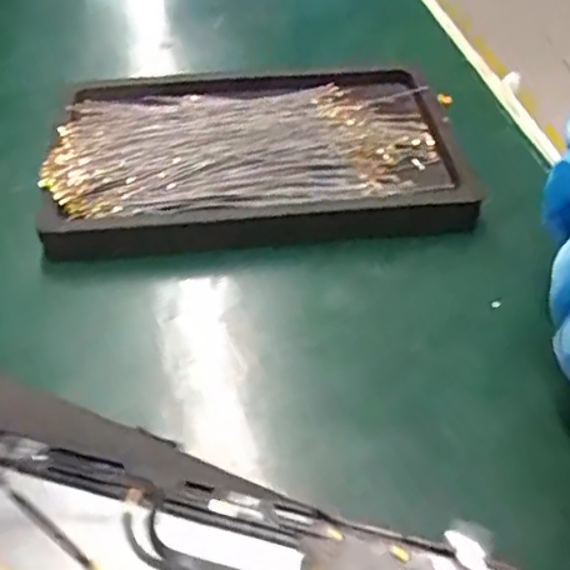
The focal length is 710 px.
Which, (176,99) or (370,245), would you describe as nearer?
(370,245)

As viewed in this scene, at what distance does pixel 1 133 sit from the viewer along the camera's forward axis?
476mm

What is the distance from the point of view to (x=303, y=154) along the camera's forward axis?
1.346 ft

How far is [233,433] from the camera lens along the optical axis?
31.1 cm

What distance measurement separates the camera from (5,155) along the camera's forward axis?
0.458 meters

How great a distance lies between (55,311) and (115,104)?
164 millimetres

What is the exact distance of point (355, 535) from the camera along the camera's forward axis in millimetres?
225

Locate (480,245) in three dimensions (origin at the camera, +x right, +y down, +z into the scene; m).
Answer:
(0.107, -0.021, 0.391)

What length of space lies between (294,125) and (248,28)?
56.7 centimetres

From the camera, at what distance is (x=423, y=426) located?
31.0 centimetres

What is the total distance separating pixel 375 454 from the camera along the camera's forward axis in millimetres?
303

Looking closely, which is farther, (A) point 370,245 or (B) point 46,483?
(A) point 370,245

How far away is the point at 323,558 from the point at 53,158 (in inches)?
11.14

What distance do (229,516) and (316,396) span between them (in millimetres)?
99

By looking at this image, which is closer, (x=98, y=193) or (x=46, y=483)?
(x=46, y=483)

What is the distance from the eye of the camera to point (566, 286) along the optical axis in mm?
299

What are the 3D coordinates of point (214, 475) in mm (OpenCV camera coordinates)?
(-25, 68, 249)

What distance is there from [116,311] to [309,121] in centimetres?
16.3

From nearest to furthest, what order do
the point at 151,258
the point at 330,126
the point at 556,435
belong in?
the point at 556,435, the point at 151,258, the point at 330,126

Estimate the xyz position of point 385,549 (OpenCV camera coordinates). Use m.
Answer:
(0.031, 0.082, 0.219)

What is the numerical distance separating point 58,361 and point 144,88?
21.1 centimetres

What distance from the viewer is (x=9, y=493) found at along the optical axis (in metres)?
0.255

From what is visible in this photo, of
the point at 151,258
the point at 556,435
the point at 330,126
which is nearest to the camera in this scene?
the point at 556,435
